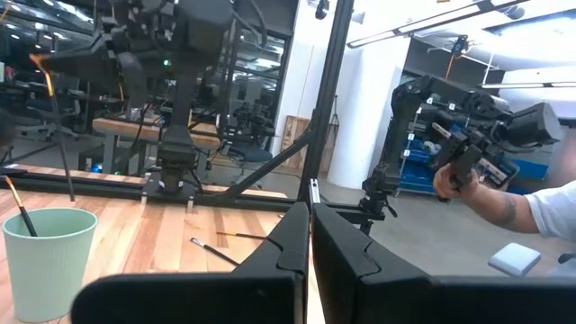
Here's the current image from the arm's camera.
Which is nearer to the camera, would you say: pixel (83, 108) or pixel (304, 236)? pixel (304, 236)
Could you estimate how far pixel (261, 72) is from the camera? I need it in cm. Roughly is fine. 450
Give me the range from the camera to pixel (69, 237). I need it in cm. Roughly is fine. 30
